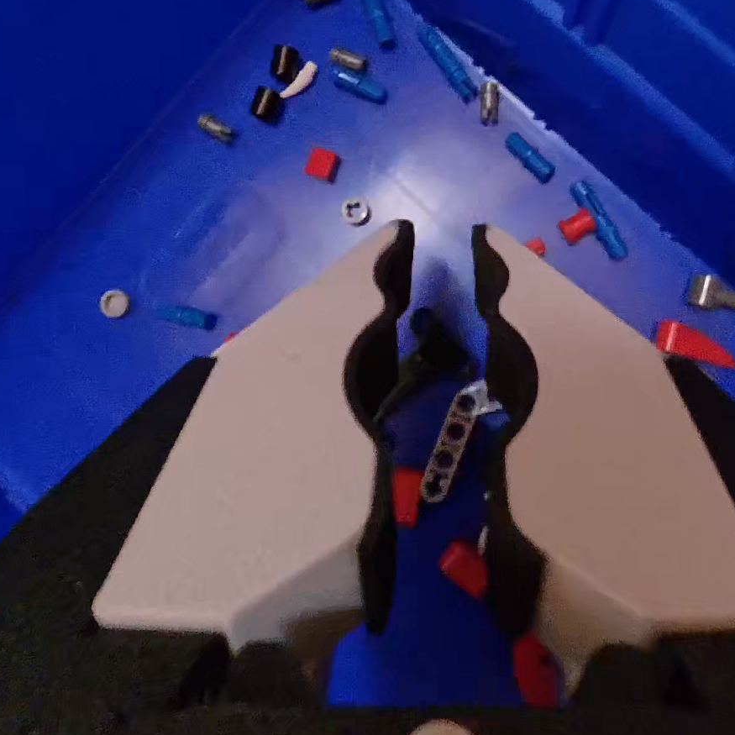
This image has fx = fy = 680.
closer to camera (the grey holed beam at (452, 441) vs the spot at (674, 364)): spot at (674, 364)
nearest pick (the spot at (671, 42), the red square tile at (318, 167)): spot at (671, 42)
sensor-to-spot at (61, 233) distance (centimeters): 20.6
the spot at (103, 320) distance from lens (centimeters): 20.6
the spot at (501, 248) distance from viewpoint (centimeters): 11.8
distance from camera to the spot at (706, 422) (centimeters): 8.2
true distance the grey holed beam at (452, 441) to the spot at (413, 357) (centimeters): 2.5
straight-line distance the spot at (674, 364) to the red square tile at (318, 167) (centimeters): 12.4
